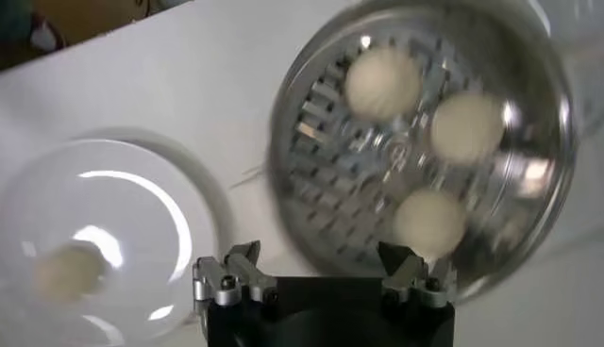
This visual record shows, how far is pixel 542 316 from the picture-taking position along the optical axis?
0.426 metres

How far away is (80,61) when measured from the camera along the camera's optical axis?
17.12 inches

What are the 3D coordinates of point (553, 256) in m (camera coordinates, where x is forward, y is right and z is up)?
(0.509, 0.412, -0.135)

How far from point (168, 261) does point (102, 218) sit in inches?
4.67

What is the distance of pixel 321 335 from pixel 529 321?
455mm

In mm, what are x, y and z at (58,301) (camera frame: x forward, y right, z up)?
(468, -376, -193)

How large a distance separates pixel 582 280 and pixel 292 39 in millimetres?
553

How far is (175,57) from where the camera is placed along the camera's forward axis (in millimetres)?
447

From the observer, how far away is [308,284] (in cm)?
16.1

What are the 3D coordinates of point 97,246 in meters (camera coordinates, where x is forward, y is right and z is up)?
(0.474, -0.322, -0.111)

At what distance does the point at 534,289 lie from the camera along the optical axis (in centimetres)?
46.8

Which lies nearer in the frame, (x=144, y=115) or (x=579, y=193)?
(x=144, y=115)

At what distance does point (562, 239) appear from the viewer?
53.0 cm

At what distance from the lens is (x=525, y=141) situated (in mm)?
343

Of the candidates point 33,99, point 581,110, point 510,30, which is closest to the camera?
point 510,30

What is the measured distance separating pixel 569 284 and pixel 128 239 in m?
0.666

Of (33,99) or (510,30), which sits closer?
(510,30)

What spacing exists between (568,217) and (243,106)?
23.95 inches

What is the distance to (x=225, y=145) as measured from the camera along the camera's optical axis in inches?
18.66

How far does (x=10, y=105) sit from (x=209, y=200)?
11.99 inches

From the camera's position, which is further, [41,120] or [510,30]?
[41,120]

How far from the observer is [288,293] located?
153 mm

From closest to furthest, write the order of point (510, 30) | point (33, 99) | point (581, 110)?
point (510, 30), point (33, 99), point (581, 110)
